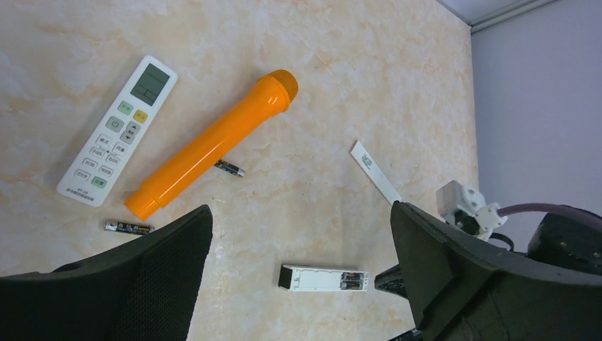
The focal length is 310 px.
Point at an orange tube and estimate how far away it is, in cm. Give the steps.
Location: (272, 94)
Edges: (136, 215), (293, 76)
Size in pixels = √((293 − 136)² + (215 − 76)²) = 210 px
Physical size ≈ 22.8 cm
Distance = focal length × physical size / size in pixels = 310 × 22.8 / 210 = 33.7 cm
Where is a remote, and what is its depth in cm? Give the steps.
Location: (93, 173)
Edges: (76, 200), (165, 65)
Size in pixels = √((165 − 76)² + (200 − 65)²) = 162 px
Physical size ≈ 14.8 cm
Distance = focal length × physical size / size in pixels = 310 × 14.8 / 162 = 28.3 cm
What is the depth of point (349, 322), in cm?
46.7
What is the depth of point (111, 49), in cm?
29.3
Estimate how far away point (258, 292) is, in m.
0.37
